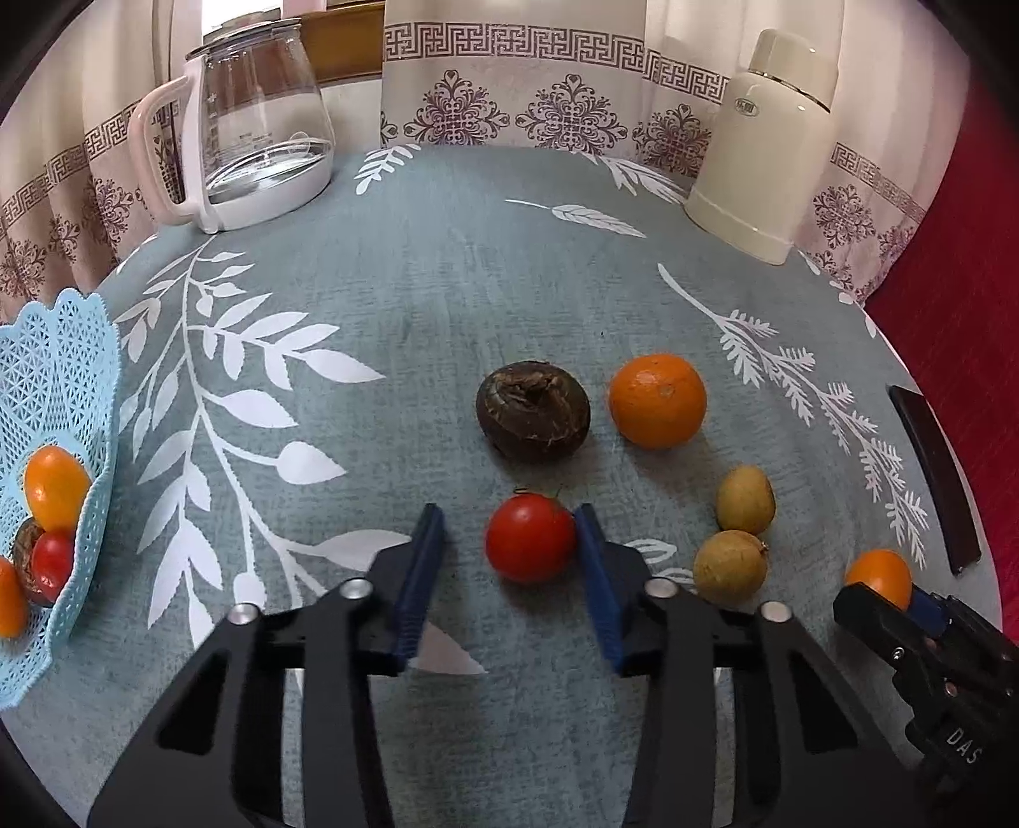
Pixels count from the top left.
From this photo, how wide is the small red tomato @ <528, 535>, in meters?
0.026 m
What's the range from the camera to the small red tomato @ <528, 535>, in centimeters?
10.7 cm
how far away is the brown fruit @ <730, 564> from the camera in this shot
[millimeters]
105 mm
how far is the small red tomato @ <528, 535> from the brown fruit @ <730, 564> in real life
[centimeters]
6.7 cm
